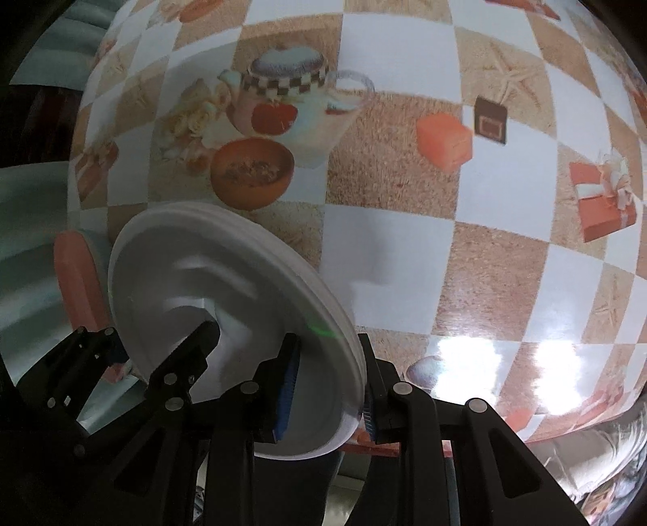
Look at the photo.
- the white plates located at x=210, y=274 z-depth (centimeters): 12
